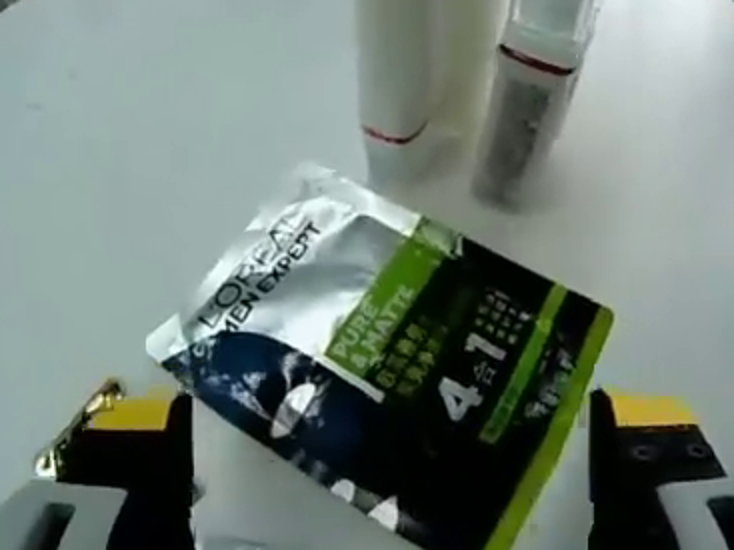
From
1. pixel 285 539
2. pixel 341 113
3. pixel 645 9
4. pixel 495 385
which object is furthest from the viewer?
pixel 645 9

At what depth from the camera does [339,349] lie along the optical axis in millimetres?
158

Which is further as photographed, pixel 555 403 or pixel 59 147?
pixel 59 147

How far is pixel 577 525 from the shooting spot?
12.2 centimetres

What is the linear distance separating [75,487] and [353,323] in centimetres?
11.6

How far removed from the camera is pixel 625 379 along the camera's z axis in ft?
0.49

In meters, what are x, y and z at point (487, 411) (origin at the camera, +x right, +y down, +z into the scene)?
(0.043, 0.050, 0.145)

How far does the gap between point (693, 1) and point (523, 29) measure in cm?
54.9

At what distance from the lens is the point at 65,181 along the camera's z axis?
0.21m

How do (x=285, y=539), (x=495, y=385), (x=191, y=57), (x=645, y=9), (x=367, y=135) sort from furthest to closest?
1. (x=645, y=9)
2. (x=191, y=57)
3. (x=367, y=135)
4. (x=495, y=385)
5. (x=285, y=539)

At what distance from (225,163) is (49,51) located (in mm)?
337

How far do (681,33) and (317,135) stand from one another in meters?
0.41

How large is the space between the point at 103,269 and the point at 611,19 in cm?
45.3

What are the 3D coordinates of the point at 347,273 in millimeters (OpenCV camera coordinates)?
(-8, -1, 174)

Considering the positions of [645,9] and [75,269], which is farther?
[645,9]

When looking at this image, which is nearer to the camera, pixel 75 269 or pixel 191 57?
pixel 75 269

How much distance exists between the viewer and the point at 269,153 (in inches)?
8.41

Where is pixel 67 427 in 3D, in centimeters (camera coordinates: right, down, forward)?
(-12.9, 7.1, 14.2)

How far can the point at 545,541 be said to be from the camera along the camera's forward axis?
12.1 centimetres

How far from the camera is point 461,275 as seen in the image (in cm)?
17.1

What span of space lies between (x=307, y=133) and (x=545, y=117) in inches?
5.16

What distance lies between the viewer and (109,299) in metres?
0.17

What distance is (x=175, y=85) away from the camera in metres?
0.25
